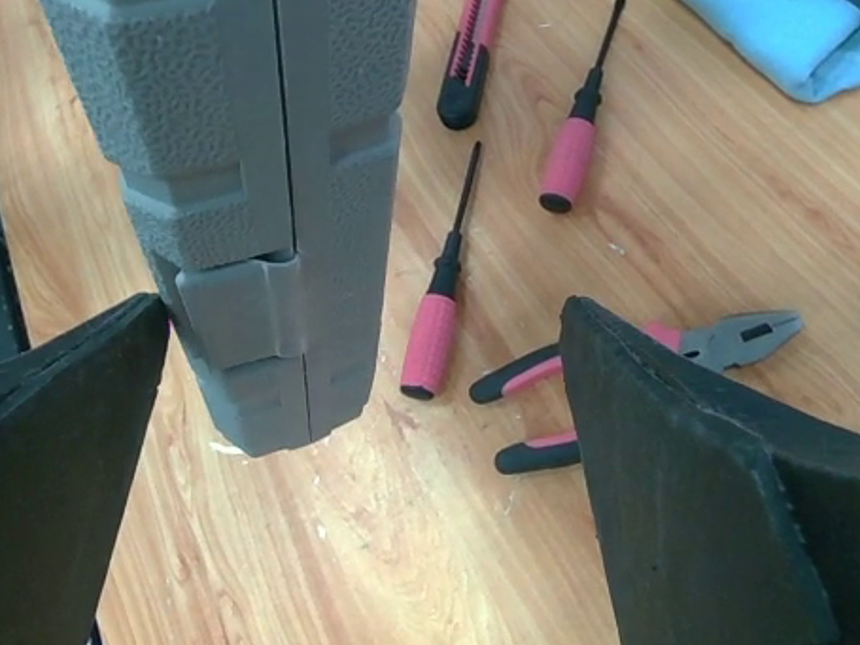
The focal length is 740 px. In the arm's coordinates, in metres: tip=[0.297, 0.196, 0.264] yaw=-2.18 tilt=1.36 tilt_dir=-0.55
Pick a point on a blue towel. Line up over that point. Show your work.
Blue towel: pixel (804, 34)
Going straight down, the gripper lands at: (361, 315)
Offset right in the picture ≈ 0.172 m
Offset up in the picture ≈ 0.217 m
Picture right, in the arm's axes = (cos(yaw), sin(yaw)) = (cos(-2.18), sin(-2.18)) = (-0.572, -0.820)
Picture up, in the arm's axes = (-sin(yaw), cos(yaw)) = (0.820, -0.572)
Move = offset right × picture right + offset up × picture up = 0.172 × (-0.572, -0.820) + 0.217 × (0.820, -0.572) = (0.080, -0.265) m
Goal = tip + move = (0.297, 0.196) + (0.080, -0.265) = (0.377, -0.069) m
Distance to move = √(0.080² + (-0.265)²) = 0.277 m
Lined up before moving (within 0.02 m)? 0.277 ≥ 0.02, so no
